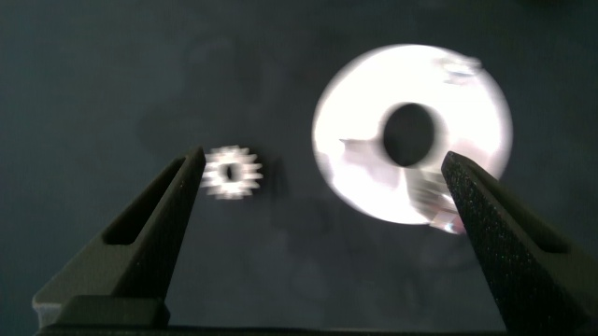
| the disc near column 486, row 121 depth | 22.1 cm |
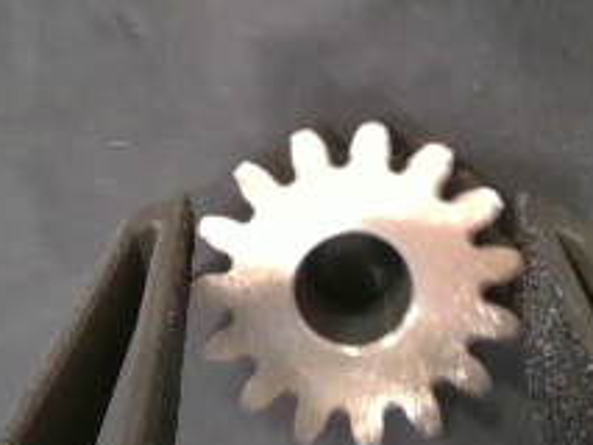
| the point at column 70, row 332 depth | 9.3 cm |
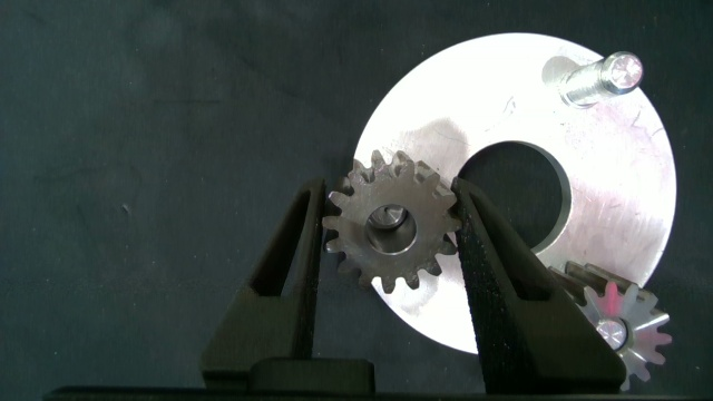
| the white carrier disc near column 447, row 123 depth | 14.8 cm |
